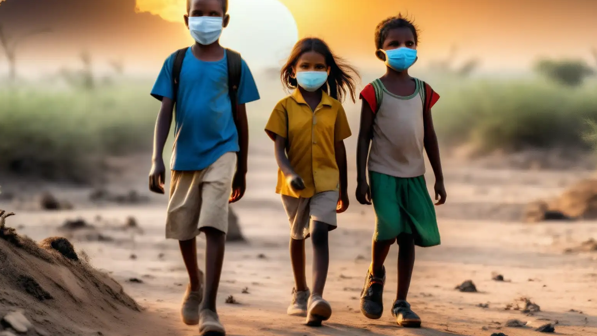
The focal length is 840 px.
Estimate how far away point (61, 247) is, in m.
6.54
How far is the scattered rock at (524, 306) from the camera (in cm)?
749.2
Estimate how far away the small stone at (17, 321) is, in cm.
482.4
